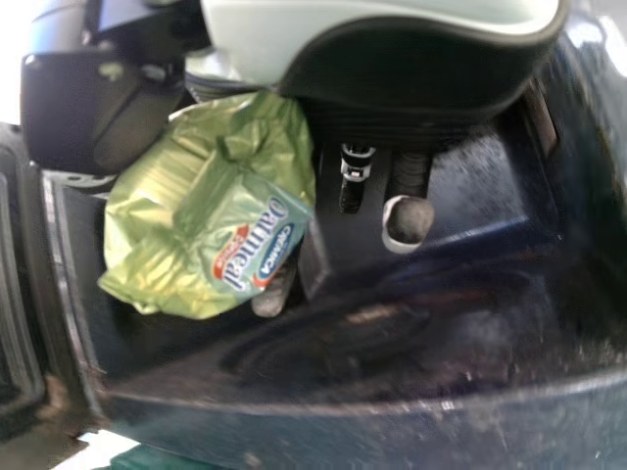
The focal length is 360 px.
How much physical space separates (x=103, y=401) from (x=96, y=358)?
0.032m

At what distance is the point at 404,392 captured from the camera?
118 millimetres

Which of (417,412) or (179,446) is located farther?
(179,446)

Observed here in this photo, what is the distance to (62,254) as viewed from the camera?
0.220m

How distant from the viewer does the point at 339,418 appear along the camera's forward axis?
119mm

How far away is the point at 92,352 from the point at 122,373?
1.10 inches

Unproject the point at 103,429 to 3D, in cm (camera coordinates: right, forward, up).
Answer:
(-17.5, 21.1, -14.7)

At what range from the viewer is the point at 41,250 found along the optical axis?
206 millimetres

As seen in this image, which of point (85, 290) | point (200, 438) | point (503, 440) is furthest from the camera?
point (85, 290)

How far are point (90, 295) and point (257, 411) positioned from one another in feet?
0.580

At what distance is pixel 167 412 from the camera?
0.574ft

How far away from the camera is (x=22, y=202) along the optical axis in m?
0.194

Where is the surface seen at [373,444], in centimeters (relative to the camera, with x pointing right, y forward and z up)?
(1.1, 11.3, -7.4)

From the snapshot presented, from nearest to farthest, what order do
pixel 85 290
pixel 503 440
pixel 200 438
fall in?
pixel 503 440
pixel 200 438
pixel 85 290

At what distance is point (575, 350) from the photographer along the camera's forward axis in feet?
0.324

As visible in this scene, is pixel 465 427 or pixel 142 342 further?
pixel 142 342

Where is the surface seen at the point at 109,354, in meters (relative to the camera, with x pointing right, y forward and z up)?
(-0.171, 0.230, -0.093)

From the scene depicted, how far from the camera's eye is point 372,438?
113 mm

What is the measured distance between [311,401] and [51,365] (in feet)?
0.642

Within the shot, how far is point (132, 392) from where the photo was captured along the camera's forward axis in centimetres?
20.2

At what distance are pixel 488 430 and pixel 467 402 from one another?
0.011 m

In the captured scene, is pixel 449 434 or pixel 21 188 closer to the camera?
pixel 449 434

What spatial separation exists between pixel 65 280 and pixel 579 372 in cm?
29.6
